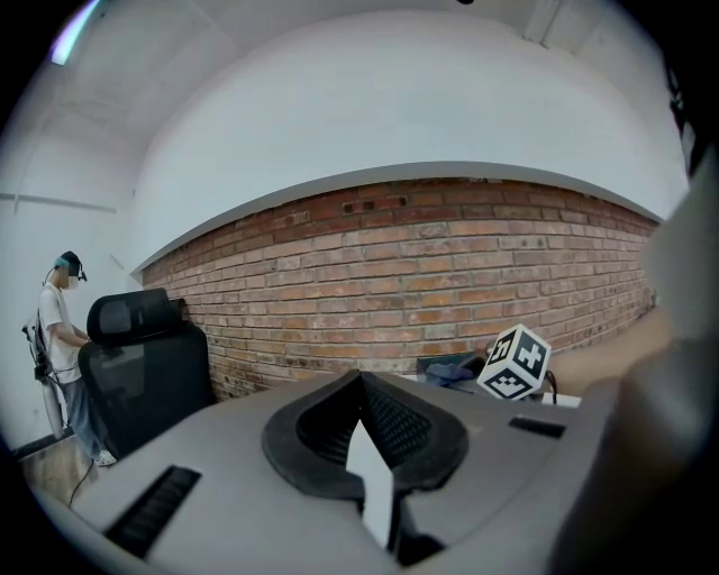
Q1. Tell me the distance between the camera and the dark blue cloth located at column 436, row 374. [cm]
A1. 29.8 centimetres

